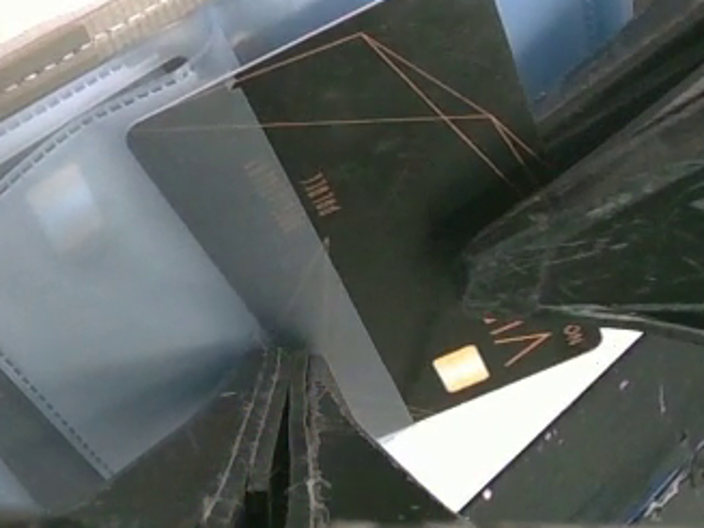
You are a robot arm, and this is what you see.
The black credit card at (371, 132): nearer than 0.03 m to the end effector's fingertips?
Nope.

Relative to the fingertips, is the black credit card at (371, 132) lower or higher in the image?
Higher.

